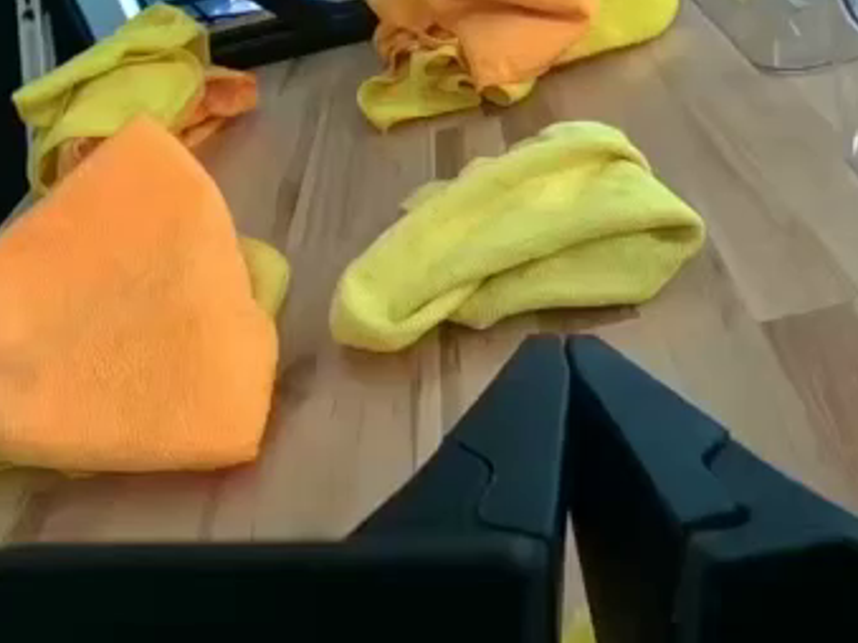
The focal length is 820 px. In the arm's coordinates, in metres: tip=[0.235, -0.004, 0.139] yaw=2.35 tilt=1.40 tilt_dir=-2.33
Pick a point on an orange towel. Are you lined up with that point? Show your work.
Orange towel: at (92, 337)
Spot straight below the gripper: below the image
Offset right in the image: about -0.206 m
Offset up in the image: about 0.189 m
Image right, in the arm's axes = (cos(yaw), sin(yaw)) = (cos(2.35), sin(2.35)) = (-0.703, 0.711)
Image up, in the arm's axes = (-sin(yaw), cos(yaw)) = (-0.711, -0.703)
Move = offset right * image right + offset up * image up = -0.206 * (-0.703, 0.711) + 0.189 * (-0.711, -0.703) = (0.010, -0.279) m
Goal = tip + move = (0.235, -0.004) + (0.010, -0.279) = (0.245, -0.283) m
Distance to move = sqrt(0.010^2 + (-0.279)^2) = 0.279 m
Lined up (within 0.02 m)? 0.279 >= 0.02, so no
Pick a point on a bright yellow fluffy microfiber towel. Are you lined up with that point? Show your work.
Bright yellow fluffy microfiber towel: at (555, 229)
Spot straight below the gripper: below the image
Offset right in the image: about -0.007 m
Offset up in the image: about 0.216 m
Image right, in the arm's axes = (cos(yaw), sin(yaw)) = (cos(2.35), sin(2.35)) = (-0.703, 0.711)
Image up, in the arm's axes = (-sin(yaw), cos(yaw)) = (-0.711, -0.703)
Move = offset right * image right + offset up * image up = -0.007 * (-0.703, 0.711) + 0.216 * (-0.711, -0.703) = (-0.149, -0.157) m
Goal = tip + move = (0.235, -0.004) + (-0.149, -0.157) = (0.086, -0.161) m
Distance to move = sqrt((-0.149)^2 + (-0.157)^2) = 0.216 m
Lined up (within 0.02 m)? 0.216 >= 0.02, so no
